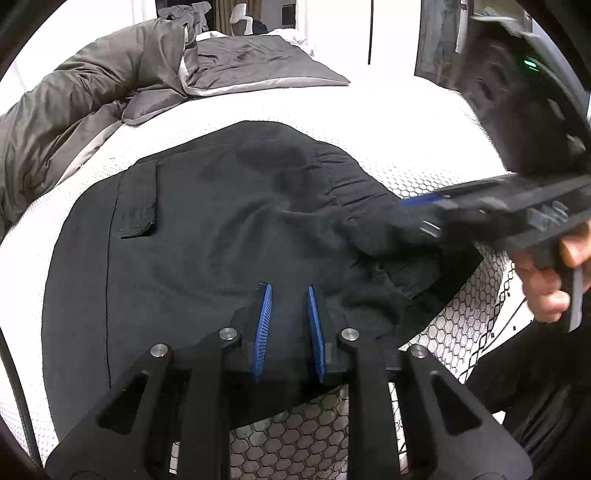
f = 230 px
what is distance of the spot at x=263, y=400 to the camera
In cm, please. Maybe 9.0 cm.
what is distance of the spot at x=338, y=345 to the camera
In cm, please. Maybe 7.6 cm.
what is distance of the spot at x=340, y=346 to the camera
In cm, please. Maybe 7.6 cm.
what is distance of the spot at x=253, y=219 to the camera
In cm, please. Maybe 15.4 cm.
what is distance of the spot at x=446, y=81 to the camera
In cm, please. Maybe 157.7 cm.
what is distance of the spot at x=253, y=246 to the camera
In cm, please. Maybe 14.3 cm.
